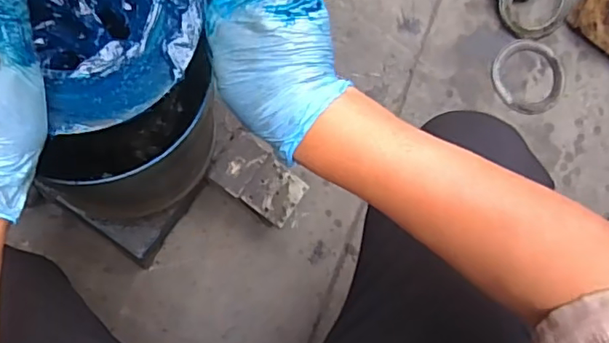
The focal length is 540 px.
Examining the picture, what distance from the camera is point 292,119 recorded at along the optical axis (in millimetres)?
362

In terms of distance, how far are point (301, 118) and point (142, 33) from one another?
0.126m

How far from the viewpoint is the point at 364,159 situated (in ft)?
1.155

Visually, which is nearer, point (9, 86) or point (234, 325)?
point (9, 86)

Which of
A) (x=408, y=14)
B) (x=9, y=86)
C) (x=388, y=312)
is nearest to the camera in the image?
(x=9, y=86)

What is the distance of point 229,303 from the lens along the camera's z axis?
782 millimetres

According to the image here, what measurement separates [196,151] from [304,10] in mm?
301

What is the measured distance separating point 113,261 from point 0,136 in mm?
504

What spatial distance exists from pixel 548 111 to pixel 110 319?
765 millimetres

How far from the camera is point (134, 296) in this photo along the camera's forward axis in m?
0.764

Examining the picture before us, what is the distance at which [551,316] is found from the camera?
31.5 centimetres

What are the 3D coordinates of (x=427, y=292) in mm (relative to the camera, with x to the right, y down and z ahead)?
(106, 105, 475)

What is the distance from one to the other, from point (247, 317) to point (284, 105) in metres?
0.495

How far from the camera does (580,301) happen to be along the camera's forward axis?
305mm

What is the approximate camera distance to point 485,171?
0.347 metres

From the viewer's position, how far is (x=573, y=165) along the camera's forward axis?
92.2cm

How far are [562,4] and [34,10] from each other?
2.721ft

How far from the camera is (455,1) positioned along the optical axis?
939 mm

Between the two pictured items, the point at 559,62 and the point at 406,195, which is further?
the point at 559,62

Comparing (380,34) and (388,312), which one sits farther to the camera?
(380,34)

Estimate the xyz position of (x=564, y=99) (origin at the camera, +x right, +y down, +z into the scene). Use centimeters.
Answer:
(42.1, -11.5, 93.8)

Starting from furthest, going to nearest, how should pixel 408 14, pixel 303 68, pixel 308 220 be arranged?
pixel 408 14 > pixel 308 220 > pixel 303 68

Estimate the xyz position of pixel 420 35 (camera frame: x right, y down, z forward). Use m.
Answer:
(0.186, -0.218, 0.918)
